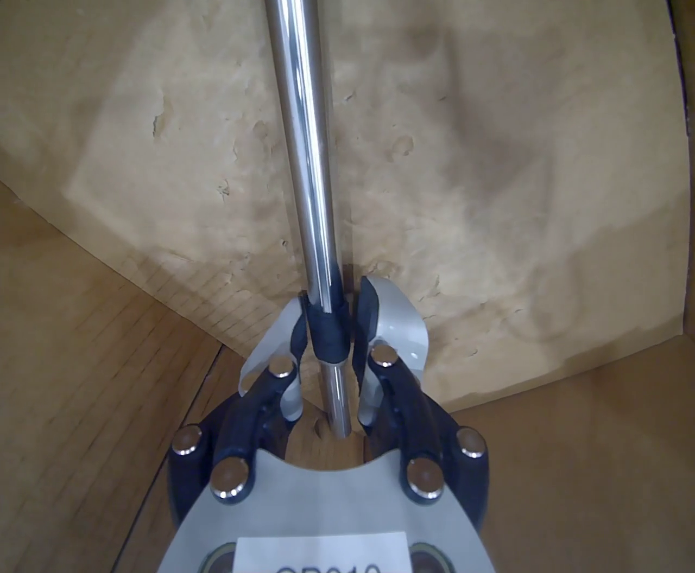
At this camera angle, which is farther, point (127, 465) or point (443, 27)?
point (127, 465)

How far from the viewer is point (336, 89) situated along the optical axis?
0.250ft

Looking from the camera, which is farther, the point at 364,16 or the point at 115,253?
the point at 115,253

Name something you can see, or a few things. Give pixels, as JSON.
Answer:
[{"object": "black band", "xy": [330, 336]}]

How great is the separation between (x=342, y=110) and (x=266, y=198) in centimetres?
4.1

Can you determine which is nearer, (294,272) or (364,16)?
(364,16)

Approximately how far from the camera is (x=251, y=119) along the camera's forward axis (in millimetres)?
82

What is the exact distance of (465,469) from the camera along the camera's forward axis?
2.48 inches

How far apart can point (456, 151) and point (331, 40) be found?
0.165 ft

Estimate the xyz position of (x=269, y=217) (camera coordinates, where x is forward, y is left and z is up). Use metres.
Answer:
(0.103, 0.027, 0.028)

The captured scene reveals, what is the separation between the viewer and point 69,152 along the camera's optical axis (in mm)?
89

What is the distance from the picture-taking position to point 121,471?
0.094 meters

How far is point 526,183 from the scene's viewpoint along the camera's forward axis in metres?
0.089

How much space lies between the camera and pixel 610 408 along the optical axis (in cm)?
13.2

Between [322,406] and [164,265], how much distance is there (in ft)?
0.447

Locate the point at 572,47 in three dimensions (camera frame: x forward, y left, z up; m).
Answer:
(0.063, -0.067, 0.070)

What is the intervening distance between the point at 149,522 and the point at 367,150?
154 mm

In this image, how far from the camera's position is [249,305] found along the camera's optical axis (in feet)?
0.436
